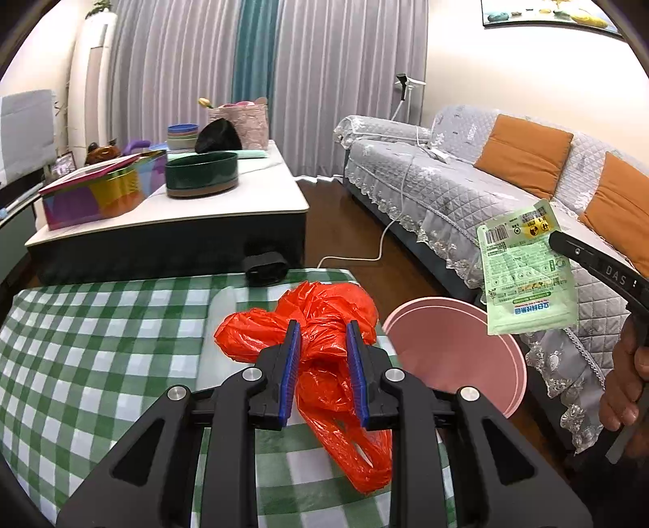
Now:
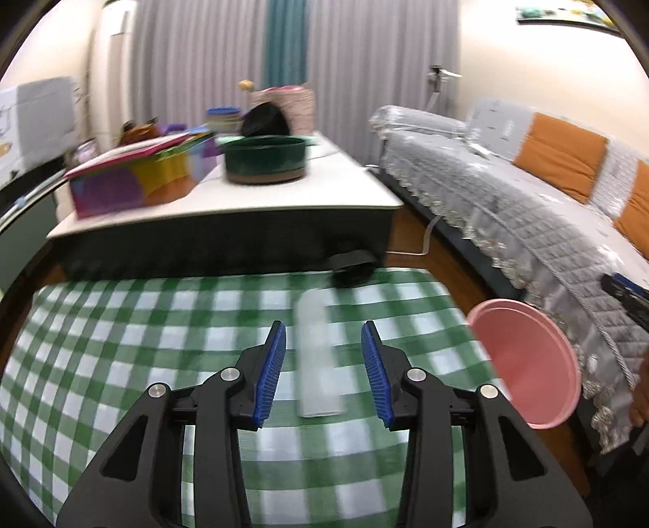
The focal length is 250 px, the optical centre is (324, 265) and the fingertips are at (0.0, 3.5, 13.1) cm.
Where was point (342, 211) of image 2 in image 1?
[255, 217]
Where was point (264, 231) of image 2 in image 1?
[197, 238]
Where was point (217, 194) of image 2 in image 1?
[159, 207]
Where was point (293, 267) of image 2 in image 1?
[219, 269]
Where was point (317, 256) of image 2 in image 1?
[240, 259]
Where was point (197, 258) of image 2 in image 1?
[142, 263]
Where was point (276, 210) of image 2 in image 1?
[204, 218]
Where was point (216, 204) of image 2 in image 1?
[157, 216]
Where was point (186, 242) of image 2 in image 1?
[133, 249]
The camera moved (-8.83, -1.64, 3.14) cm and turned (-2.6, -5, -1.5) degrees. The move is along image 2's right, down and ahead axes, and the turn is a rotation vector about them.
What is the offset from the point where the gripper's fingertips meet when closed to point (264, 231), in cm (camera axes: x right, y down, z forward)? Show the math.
In image 1: (197, 238)
Lens distortion: too large to triangulate
Depth ≈ 29.8 cm
Right of the camera ≈ -7.4 cm
Down from the camera ≈ -4.1 cm
Offset = (right, down, depth) - fingertips = (-7.4, -4.1, 29.8) - (0.0, 3.5, 13.1) = (-7.4, -7.6, 16.7) cm
Between the fingers? no
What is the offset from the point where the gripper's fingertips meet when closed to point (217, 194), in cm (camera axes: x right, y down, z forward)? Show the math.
In image 1: (159, 207)
Lens distortion: too large to triangulate
Depth ≈ 31.2 cm
Right of the camera ≈ -14.8 cm
Down from the camera ≈ -9.7 cm
Offset = (right, down, depth) - fingertips = (-14.8, -9.7, 31.2) - (0.0, 3.5, 13.1) = (-14.8, -13.2, 18.1) cm
Between the fingers? no
